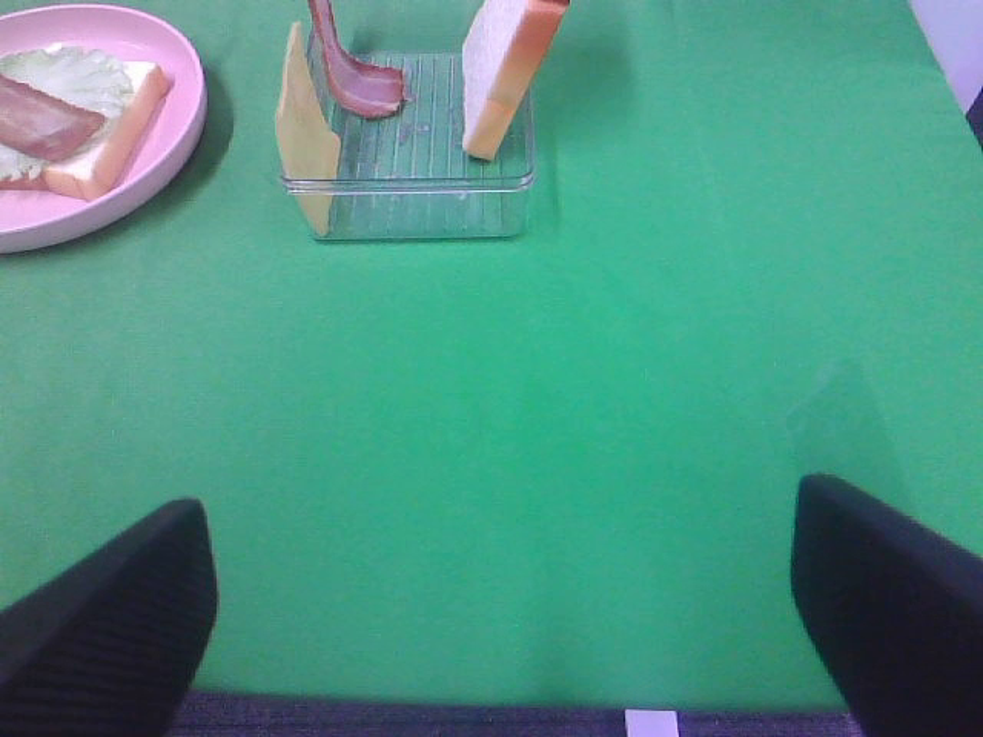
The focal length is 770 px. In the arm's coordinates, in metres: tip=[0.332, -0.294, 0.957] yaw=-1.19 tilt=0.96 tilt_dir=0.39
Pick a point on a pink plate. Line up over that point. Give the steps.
Pink plate: pixel (36, 218)
Going straight down, the gripper lands at: (487, 734)
Error right in the picture ≈ -0.254 m
Error up in the picture ≈ 0.263 m
Picture right, in the arm's axes = (cos(yaw), sin(yaw)) = (cos(-1.19), sin(-1.19)) = (0.372, -0.928)
Picture up, in the arm's axes = (-sin(yaw), cos(yaw)) = (0.928, 0.372)
Move = error right · picture right + error up · picture up = -0.254 · (0.372, -0.928) + 0.263 · (0.928, 0.372) = (0.150, 0.334) m
Goal = tip + move = (0.332, -0.294) + (0.150, 0.334) = (0.482, 0.040) m
Distance to move = √(0.150² + 0.334²) = 0.366 m
Already lined up (within 0.02 m)? 0.366 ≥ 0.02, so no
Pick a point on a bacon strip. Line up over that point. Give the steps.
Bacon strip: pixel (42, 126)
Going straight down, the gripper lands at: (487, 734)
Error right in the picture ≈ -0.257 m
Error up in the picture ≈ 0.314 m
Picture right, in the arm's axes = (cos(yaw), sin(yaw)) = (cos(-1.19), sin(-1.19)) = (0.372, -0.928)
Picture up, in the arm's axes = (-sin(yaw), cos(yaw)) = (0.928, 0.372)
Move = error right · picture right + error up · picture up = -0.257 · (0.372, -0.928) + 0.314 · (0.928, 0.372) = (0.196, 0.355) m
Goal = tip + move = (0.332, -0.294) + (0.196, 0.355) = (0.528, 0.061) m
Distance to move = √(0.196² + 0.355²) = 0.406 m
Already lined up (within 0.02 m)? 0.406 ≥ 0.02, so no
